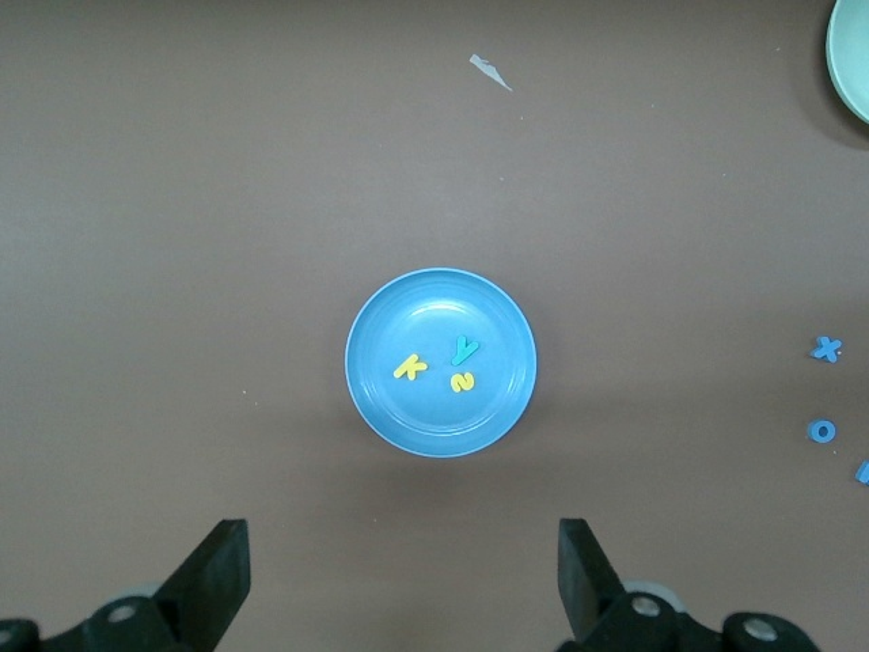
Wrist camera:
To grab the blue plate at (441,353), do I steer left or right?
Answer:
Right
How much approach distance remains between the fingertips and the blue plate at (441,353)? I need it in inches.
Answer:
15.6 inches
